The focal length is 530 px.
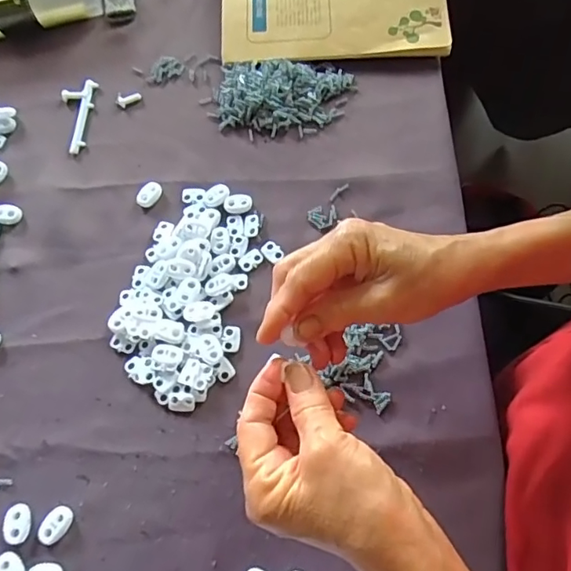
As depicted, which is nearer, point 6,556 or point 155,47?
point 6,556

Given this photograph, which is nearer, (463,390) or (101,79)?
(463,390)

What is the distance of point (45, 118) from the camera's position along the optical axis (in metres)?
0.49

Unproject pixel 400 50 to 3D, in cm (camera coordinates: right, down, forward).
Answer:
(10.6, -21.6, 46.1)

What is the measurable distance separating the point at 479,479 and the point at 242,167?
297 mm

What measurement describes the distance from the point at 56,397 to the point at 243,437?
0.606ft

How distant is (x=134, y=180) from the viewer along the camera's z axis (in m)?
0.46

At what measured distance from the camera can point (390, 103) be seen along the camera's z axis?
0.45 metres

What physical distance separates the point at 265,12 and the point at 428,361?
35.0 centimetres

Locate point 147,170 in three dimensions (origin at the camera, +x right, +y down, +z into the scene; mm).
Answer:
(-115, -99, 458)

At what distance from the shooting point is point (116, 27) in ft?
1.69

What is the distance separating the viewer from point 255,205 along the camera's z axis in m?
0.43

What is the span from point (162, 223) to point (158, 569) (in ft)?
0.79

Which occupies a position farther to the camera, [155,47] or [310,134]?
[155,47]

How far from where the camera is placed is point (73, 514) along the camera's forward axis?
1.238 feet

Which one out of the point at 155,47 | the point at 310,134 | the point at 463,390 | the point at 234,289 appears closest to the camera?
the point at 463,390

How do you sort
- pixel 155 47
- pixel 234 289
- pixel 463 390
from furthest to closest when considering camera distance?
pixel 155 47 > pixel 234 289 > pixel 463 390

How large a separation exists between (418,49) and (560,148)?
0.67 meters

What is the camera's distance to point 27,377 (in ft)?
1.35

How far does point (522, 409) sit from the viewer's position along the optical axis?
1.186 feet

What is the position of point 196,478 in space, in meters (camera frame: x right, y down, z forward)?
(-0.057, 0.126, 0.374)

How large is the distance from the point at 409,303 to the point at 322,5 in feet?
1.10

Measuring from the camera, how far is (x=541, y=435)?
0.34 meters
